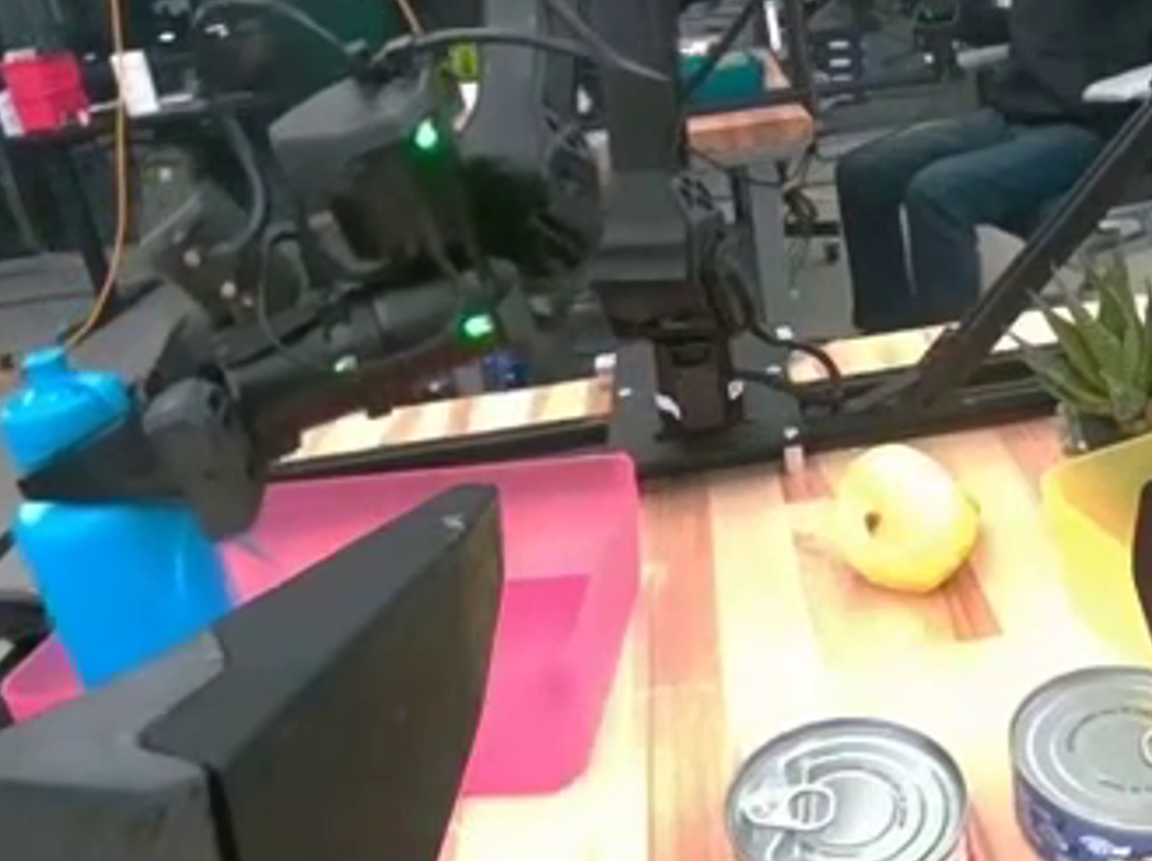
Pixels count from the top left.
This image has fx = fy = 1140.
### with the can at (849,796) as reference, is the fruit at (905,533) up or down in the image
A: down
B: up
B

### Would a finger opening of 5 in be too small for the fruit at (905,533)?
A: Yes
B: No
B

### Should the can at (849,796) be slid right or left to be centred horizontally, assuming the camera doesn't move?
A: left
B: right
A

